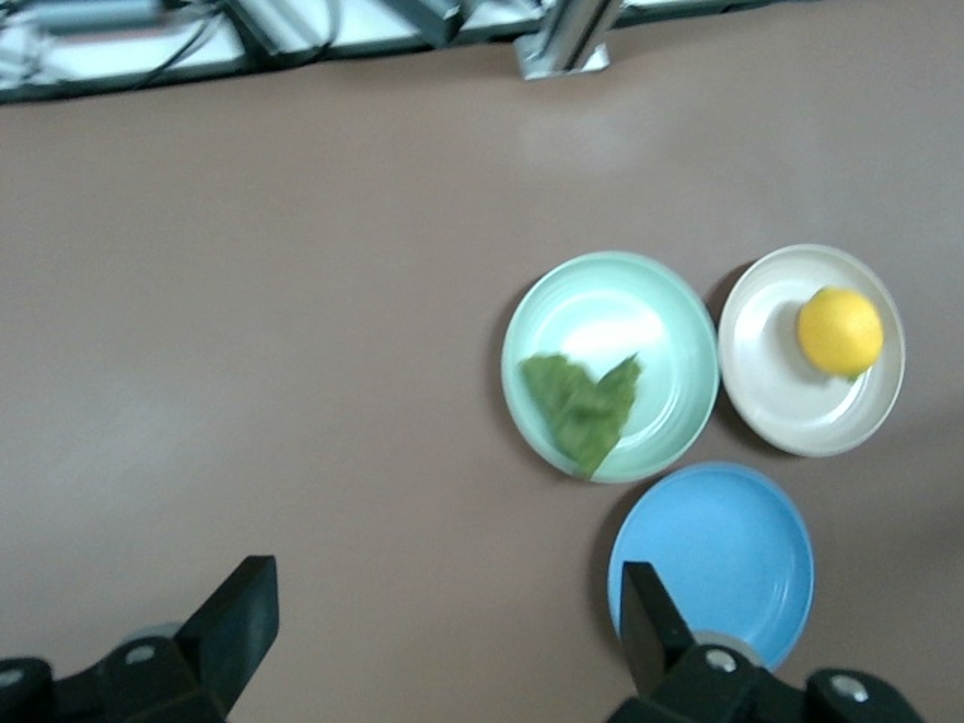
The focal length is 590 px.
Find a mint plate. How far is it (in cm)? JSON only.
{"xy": [663, 324], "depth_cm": 54.7}
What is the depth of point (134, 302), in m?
0.482
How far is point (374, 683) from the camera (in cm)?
49.4
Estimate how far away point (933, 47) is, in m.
0.631
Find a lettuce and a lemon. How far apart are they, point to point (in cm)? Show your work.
Lettuce: pixel (580, 407), depth ~ 50.5 cm
Lemon: pixel (839, 330), depth ~ 53.0 cm
Offset in the image plane ~ 25.1 cm
Depth offset = 53.0 - 50.5 = 2.5 cm
Distance = sqrt(offset in the image plane**2 + depth offset**2) = sqrt(25.1**2 + 2.5**2) = 25.2 cm
